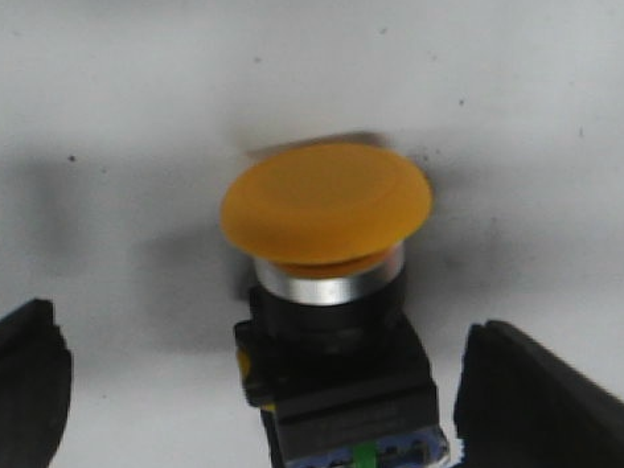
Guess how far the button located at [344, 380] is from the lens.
About 12.2 centimetres.
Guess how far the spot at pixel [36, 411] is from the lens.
About 9.5 centimetres.
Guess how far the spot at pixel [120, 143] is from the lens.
About 12.1 centimetres.
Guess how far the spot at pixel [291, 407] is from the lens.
About 12.0 centimetres.
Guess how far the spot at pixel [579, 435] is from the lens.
About 8.2 centimetres.
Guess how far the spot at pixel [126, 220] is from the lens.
About 12.7 centimetres.
